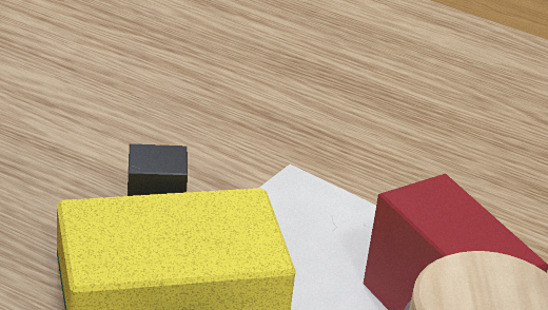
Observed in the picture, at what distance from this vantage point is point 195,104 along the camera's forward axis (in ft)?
2.65

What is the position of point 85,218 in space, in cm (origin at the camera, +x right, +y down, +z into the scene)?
(-9.1, 3.1, 65.0)

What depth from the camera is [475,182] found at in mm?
767

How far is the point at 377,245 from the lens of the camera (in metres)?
0.66

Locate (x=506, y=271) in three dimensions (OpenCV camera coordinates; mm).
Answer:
(93, 47, 532)

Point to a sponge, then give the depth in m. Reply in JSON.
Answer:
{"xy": [174, 260], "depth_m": 0.630}

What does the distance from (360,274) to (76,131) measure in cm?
19.5

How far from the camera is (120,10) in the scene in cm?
89.3

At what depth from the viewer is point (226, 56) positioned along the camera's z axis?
0.86m

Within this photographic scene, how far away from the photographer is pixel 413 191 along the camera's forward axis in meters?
0.65

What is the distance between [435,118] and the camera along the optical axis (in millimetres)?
819

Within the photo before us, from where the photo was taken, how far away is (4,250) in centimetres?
68.0

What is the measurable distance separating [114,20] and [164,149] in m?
0.21
